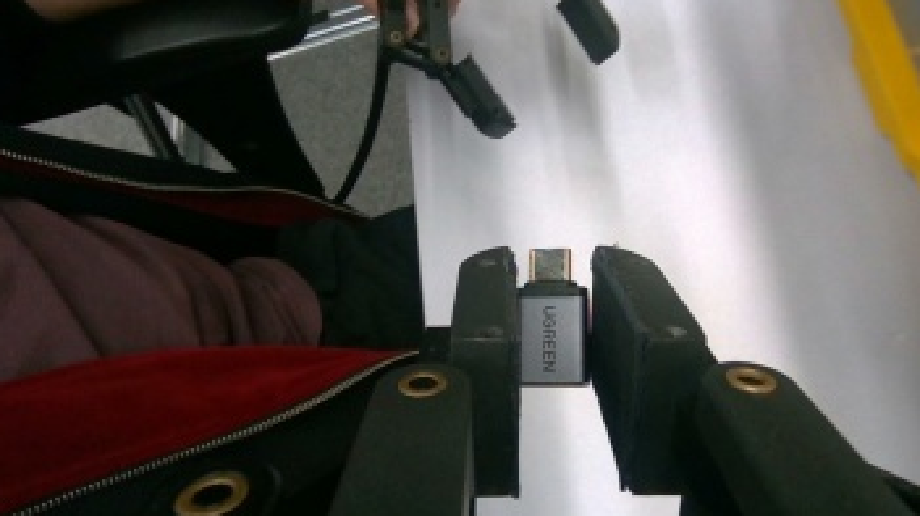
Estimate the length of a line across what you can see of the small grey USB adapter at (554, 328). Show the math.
Actual size ~ 2.4 cm
Opposite edges: (554, 250), (554, 383)
Size in pixels = 383 - 250 = 133 px
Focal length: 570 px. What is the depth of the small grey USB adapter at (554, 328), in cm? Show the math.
Depth = focal length * actual size / size in pixels = 570 * 2.4 / 133 = 10.3 cm
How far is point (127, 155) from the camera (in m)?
0.372
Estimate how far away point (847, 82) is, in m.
0.321
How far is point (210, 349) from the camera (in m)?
0.303
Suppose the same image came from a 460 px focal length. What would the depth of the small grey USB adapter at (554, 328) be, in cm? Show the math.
Depth = focal length * actual size / size in pixels = 460 * 2.4 / 133 = 8.3 cm
